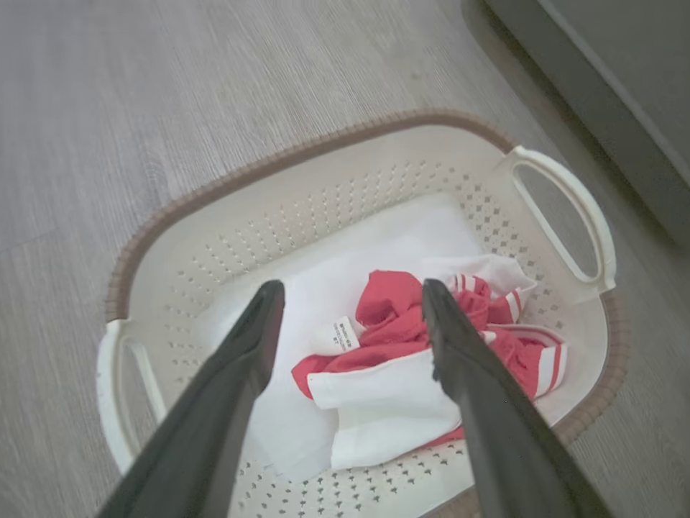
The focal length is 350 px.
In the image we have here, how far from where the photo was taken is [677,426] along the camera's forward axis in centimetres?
35.0

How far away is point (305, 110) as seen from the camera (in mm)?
436

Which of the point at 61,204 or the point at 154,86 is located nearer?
the point at 61,204

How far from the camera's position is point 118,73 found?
1.445 feet

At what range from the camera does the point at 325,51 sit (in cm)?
46.3

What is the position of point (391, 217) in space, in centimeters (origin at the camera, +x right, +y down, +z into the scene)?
(4.4, -4.0, 33.4)

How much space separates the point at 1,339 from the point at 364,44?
1.769 ft

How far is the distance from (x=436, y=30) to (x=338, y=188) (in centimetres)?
36.0

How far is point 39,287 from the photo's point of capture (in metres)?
0.367

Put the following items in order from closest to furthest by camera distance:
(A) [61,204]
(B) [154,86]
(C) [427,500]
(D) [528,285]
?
(C) [427,500] → (D) [528,285] → (A) [61,204] → (B) [154,86]

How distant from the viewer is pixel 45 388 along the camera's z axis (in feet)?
1.124

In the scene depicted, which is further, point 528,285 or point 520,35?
point 520,35

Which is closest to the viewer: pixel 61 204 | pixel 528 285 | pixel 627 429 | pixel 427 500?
pixel 427 500

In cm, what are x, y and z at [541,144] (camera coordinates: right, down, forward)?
(25.4, -14.8, 43.6)

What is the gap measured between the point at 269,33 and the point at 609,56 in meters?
0.406

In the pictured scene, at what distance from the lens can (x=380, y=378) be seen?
23.2 centimetres

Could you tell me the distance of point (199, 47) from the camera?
0.456 m

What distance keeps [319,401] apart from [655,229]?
1.500 feet

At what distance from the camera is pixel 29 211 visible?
0.388 meters

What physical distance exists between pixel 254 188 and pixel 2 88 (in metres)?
0.446

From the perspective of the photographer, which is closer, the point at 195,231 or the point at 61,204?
the point at 195,231

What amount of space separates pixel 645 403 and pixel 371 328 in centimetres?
33.4

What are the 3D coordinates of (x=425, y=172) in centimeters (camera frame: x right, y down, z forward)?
(7.0, -7.5, 30.0)
